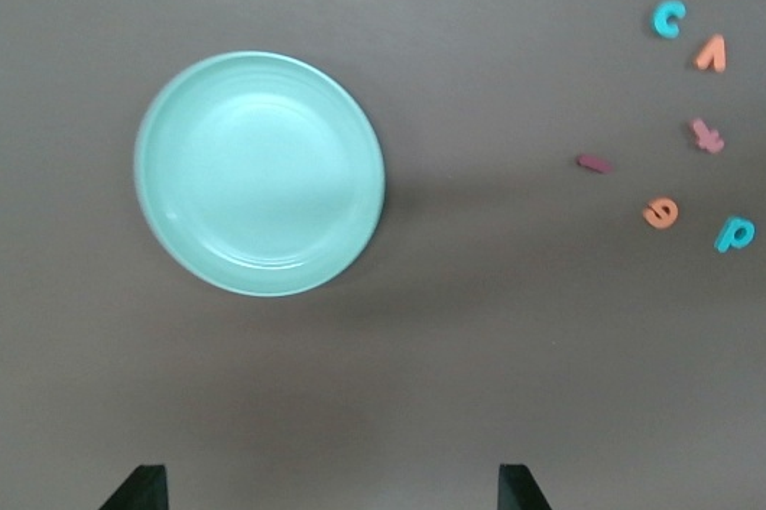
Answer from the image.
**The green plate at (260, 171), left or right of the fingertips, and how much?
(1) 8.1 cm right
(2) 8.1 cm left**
2

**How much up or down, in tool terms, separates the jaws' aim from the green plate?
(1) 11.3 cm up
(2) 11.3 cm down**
1

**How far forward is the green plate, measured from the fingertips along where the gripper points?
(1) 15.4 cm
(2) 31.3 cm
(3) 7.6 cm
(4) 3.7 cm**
2

